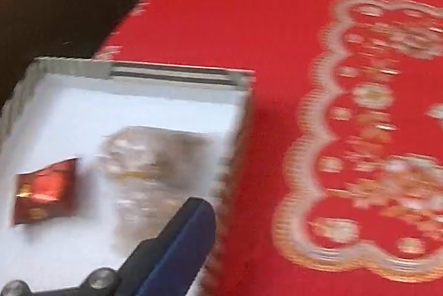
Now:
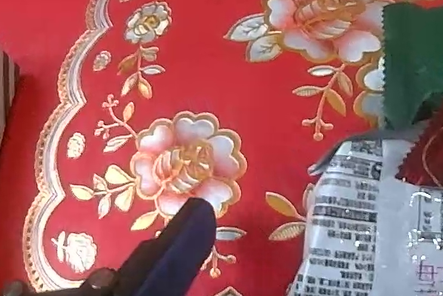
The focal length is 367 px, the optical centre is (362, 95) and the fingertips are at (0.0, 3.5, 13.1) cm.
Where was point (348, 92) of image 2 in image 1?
out of view
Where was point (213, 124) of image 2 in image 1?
[433, 162]
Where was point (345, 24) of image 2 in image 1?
out of view
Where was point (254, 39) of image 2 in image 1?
out of view
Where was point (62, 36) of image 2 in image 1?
[290, 87]
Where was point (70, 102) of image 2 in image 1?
[315, 135]
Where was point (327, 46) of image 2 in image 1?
out of view
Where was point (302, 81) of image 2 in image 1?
out of view
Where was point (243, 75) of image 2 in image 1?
out of view
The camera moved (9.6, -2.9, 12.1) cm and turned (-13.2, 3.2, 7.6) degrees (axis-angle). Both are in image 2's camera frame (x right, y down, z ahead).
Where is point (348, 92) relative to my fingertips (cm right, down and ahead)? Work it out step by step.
In image 1: out of view, so can't triangulate
Depth by eye ~ 14.9 cm
Right of the camera = (x - centre x) * depth / focal length = (348 - 362) * 14.9 / 367 = -0.6 cm
Down from the camera = (y - centre y) * depth / focal length = (92 - 95) * 14.9 / 367 = -0.1 cm
Offset = (right, down, depth) - fingertips = (-0.6, -0.1, 14.9) - (0.0, 3.5, 13.1) = (-0.6, -3.6, 1.8) cm
Would the fingertips close on that exact spot? no
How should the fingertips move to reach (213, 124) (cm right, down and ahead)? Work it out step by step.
In image 1: (433, 162)
Lens distortion: noticeable, but triangulation still works here
Corrected for the turn = (433, 162) rotated by (13.2, -3.2, -7.6) degrees = (414, 68)
Shift in x = 414 - 213 = 201 px
Pixels from centre = 414 - 362 = 52 px
Depth = (focal length * move right - pixels from centre * move ahead) / shift = (367 * 9.6 - 52 * 12.1) / 201 = (3523.2 - 629.2) / 201 = 2894 / 201 = 14.4 cm
Right of the camera ~ -6.2 cm
Down from the camera ~ 1.2 cm
Offset = (right, down, depth) - fingertips = (-6.2, 1.2, 14.4) - (0.0, 3.5, 13.1) = (-6.2, -2.3, 1.3) cm
Would the fingertips close on that exact spot? no
